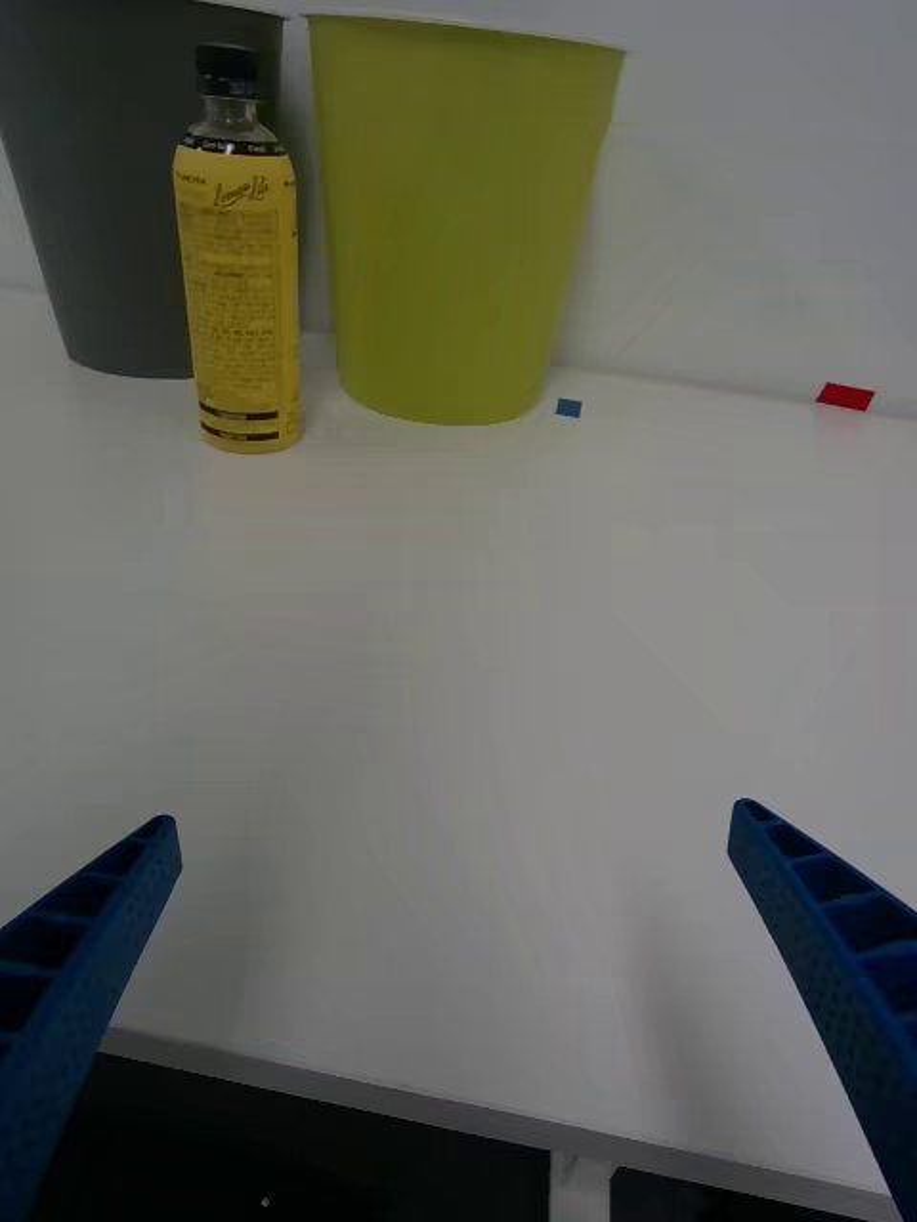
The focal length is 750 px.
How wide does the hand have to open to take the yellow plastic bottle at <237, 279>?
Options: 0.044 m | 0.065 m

0.065 m

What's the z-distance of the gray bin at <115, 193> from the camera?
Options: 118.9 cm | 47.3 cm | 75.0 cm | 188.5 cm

47.3 cm

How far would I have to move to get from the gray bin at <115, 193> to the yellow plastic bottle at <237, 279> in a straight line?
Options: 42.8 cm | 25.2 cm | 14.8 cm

14.8 cm

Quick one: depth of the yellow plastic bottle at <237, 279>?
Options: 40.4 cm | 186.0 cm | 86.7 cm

40.4 cm

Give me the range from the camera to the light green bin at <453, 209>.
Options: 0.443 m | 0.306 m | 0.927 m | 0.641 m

0.443 m

